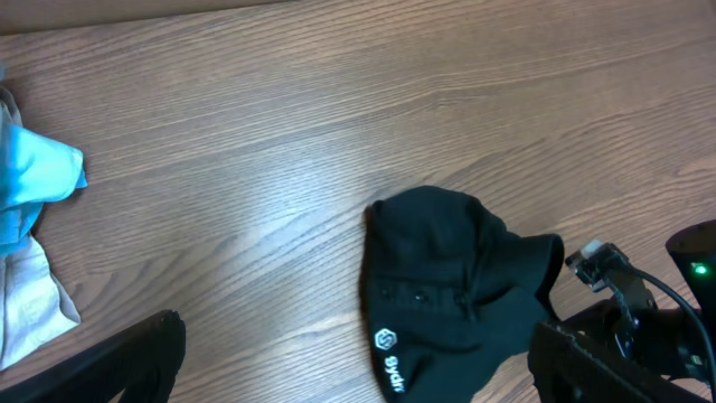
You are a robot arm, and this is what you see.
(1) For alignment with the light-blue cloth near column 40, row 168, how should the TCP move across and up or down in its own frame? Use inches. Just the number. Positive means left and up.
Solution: 10.5, -1.4
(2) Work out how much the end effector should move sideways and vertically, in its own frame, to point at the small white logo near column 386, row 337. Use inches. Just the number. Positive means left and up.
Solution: -1.2, -9.3
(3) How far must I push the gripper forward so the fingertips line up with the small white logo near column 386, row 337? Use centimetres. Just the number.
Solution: 22.1
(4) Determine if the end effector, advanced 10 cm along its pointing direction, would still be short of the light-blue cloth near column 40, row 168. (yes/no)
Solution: Yes.
